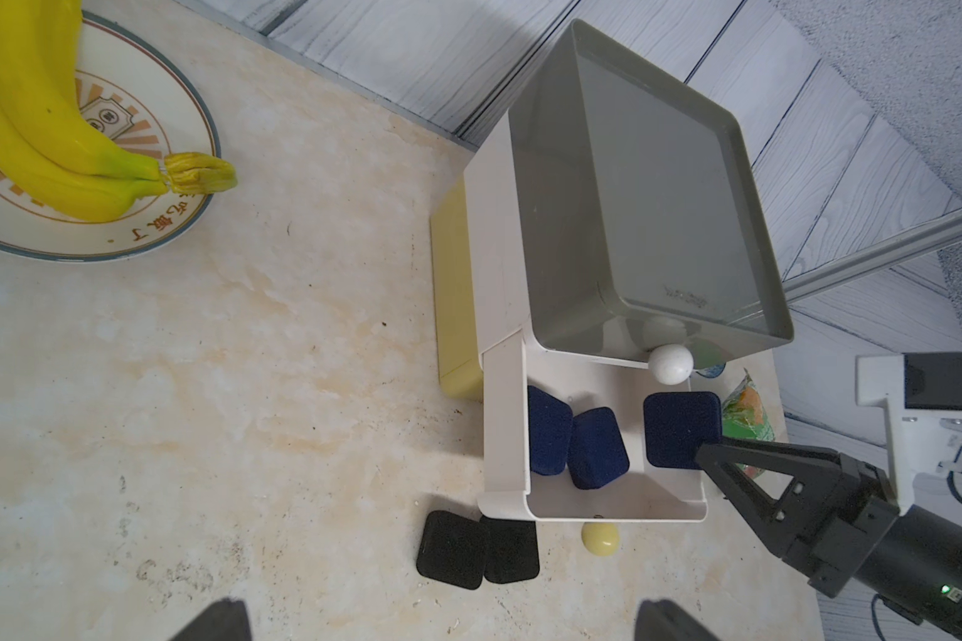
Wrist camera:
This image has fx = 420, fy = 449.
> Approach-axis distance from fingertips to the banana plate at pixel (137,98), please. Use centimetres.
33.4 cm
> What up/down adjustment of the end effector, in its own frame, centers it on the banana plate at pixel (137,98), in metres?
up: 0.119 m
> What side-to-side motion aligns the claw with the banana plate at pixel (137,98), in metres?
left: 0.235 m
